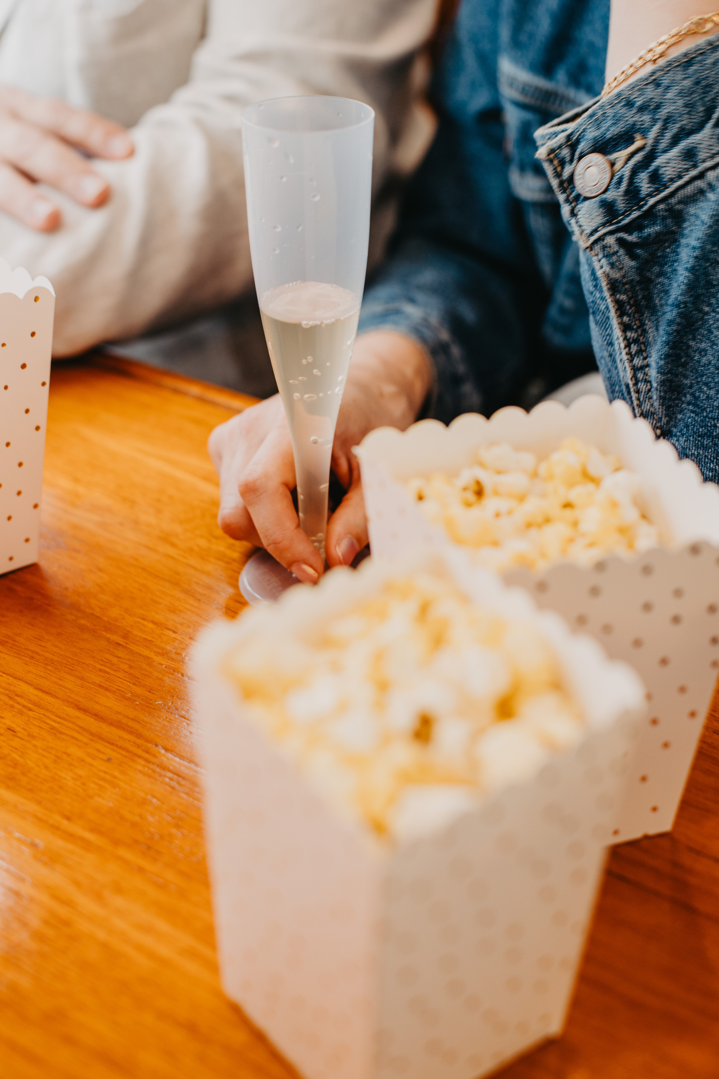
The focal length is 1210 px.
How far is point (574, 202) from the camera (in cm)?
50.8
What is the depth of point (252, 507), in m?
0.510
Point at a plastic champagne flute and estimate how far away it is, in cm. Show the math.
Pixel: (308, 278)
Endpoints: (295, 580), (312, 97)
Apparent size = sqrt((312 - 295)**2 + (580 - 97)**2) = 483 px
Physical size ~ 18.5 cm
Depth = focal length * physical size / apparent size = 1210 * 18.5 / 483 = 46.3 cm
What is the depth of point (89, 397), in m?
0.671
